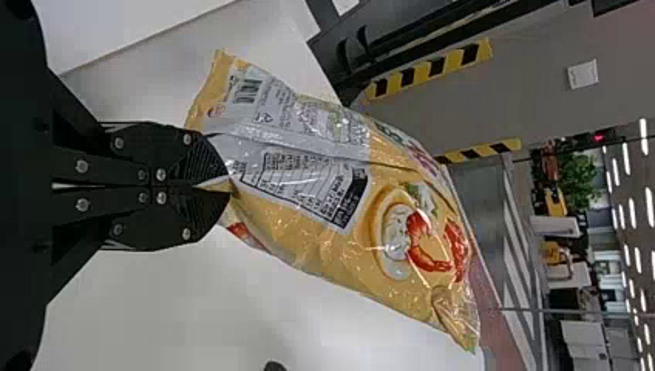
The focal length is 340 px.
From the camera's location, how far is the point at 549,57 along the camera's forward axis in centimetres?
176.0

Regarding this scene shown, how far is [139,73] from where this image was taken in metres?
0.280

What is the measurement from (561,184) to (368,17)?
7780 millimetres

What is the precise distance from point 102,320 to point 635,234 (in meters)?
10.728

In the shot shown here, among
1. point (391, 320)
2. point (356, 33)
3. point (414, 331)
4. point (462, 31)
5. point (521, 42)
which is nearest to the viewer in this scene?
point (391, 320)

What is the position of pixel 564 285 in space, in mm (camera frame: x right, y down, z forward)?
(5827, 2545, 8358)

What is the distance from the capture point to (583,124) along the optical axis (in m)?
1.851

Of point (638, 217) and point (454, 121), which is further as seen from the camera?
point (638, 217)

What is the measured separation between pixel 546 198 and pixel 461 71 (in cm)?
767.5

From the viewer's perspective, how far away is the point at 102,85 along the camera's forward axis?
0.254 m

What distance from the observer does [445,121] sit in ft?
7.161

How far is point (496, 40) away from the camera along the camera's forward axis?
1830mm

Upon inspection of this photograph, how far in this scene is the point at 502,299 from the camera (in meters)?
4.635

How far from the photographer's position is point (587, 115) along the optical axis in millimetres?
1817

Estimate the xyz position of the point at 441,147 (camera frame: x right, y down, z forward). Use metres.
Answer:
(0.738, -0.249, 2.287)

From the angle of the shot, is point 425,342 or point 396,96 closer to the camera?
point 425,342

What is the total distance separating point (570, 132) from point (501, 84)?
0.478 meters

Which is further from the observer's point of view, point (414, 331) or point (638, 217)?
point (638, 217)

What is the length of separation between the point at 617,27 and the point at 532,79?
39.6 centimetres

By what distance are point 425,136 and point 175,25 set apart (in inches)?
84.84

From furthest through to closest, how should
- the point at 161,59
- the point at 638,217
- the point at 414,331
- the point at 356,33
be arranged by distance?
the point at 638,217 → the point at 356,33 → the point at 414,331 → the point at 161,59

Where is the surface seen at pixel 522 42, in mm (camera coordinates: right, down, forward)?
(1008, -751, 1765)

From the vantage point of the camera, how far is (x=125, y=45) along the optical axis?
255mm
